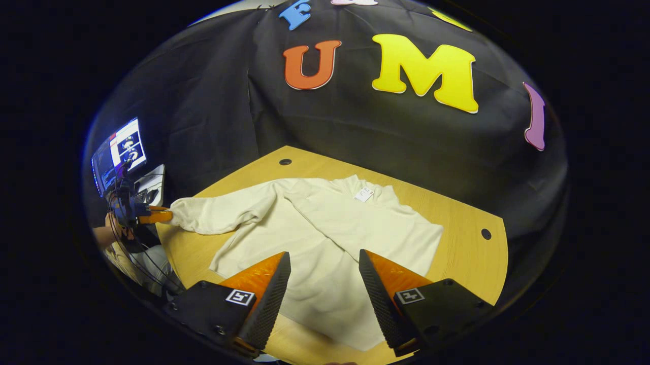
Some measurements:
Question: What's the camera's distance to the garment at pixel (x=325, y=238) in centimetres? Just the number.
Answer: 34.5

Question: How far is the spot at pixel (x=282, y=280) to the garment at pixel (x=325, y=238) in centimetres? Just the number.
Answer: 24.7

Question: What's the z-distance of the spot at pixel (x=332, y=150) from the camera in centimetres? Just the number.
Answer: 69.4

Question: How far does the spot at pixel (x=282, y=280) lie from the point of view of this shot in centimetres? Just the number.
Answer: 10.5

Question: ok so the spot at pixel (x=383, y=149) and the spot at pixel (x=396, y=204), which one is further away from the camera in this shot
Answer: spot at pixel (x=383, y=149)

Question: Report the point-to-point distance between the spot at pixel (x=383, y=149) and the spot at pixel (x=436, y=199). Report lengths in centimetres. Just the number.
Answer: 28.2

